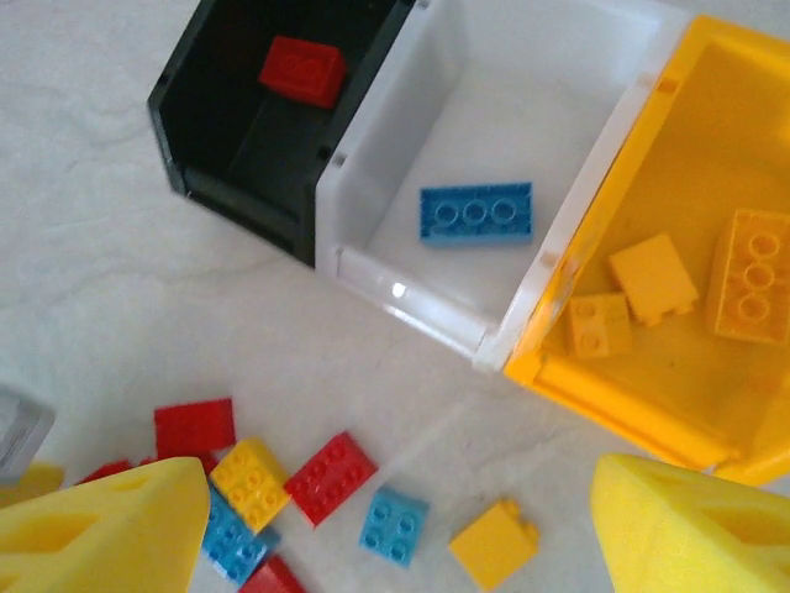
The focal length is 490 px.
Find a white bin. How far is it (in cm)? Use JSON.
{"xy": [491, 92], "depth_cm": 30.6}
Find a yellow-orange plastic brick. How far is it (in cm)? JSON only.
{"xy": [251, 478], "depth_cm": 29.6}
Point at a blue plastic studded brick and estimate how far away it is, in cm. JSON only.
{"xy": [462, 215], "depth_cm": 28.4}
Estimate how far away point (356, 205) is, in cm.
27.2
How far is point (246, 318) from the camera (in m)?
0.332
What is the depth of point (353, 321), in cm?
31.3
